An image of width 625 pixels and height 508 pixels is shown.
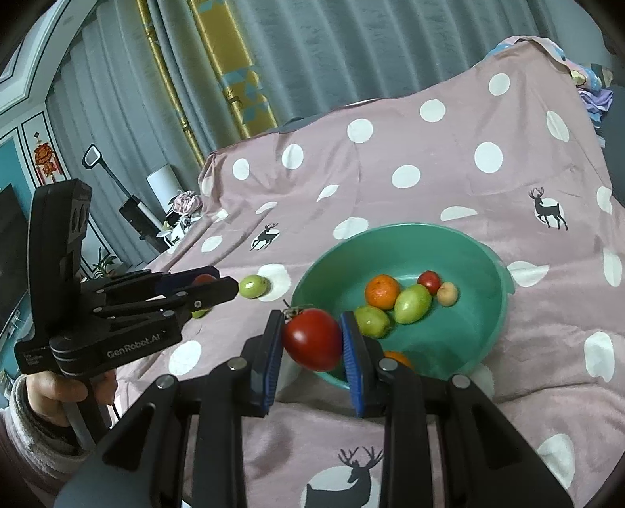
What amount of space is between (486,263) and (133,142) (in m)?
1.89

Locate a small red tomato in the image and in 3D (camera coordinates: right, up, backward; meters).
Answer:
(428, 281), at (0.137, -0.032, -0.263)

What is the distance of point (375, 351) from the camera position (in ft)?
0.29

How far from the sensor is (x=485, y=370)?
6.71 inches

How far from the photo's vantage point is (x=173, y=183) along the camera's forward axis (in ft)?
3.96

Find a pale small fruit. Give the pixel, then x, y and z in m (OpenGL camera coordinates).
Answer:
(447, 293), at (0.151, -0.044, -0.239)

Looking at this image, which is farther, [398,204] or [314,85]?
[314,85]

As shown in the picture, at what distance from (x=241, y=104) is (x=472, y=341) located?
47.16 inches

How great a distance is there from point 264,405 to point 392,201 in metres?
0.47

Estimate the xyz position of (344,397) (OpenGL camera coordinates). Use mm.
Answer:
(31, -140, -208)

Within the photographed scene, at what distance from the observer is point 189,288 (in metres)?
0.15

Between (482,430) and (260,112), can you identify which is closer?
(482,430)

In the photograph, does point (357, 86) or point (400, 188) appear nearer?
point (400, 188)

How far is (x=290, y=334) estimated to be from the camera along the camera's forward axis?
0.10m

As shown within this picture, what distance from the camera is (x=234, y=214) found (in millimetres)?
705

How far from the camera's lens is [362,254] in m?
0.30

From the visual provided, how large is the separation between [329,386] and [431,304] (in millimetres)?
150

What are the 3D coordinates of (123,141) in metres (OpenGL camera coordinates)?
(-1.352, 0.808, -1.200)

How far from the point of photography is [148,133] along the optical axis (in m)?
1.13
